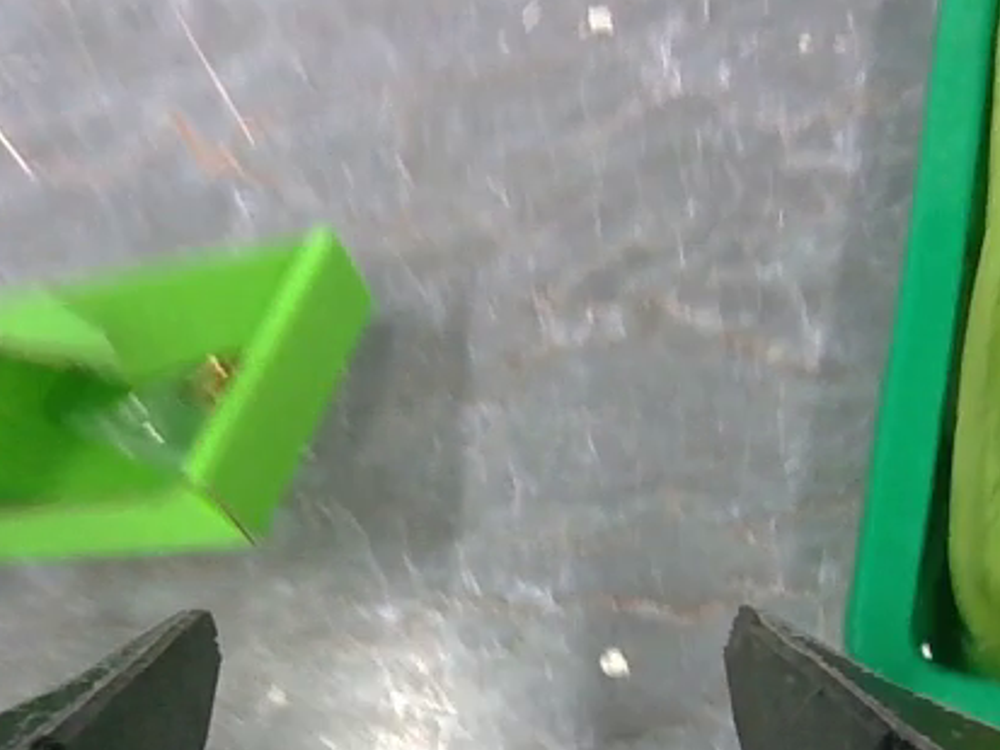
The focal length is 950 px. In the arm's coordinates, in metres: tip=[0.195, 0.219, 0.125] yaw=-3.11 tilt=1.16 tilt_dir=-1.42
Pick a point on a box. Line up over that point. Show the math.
Box: at (904, 625)
Spot straight below the gripper: (584, 689)
Gap right in the picture ≈ 0.073 m
Gap up in the picture ≈ 0.006 m
Picture right, in the arm's axes = (cos(yaw), sin(yaw)) = (cos(-3.11), sin(-3.11)) = (-1.000, -0.032)
Picture up, in the arm's axes = (-sin(yaw), cos(yaw)) = (0.032, -1.000)
Move = gap right * picture right + gap up * picture up = 0.073 * (-1.000, -0.032) + 0.006 * (0.032, -1.000) = (-0.073, -0.008) m
New position = tip + move = (0.195, 0.219) + (-0.073, -0.008) = (0.122, 0.211) m
Length of the move = sqrt((-0.073)^2 + (-0.008)^2) = 0.073 m
Lined up to begin with (within 0.02 m)? 0.073 >= 0.02, so no
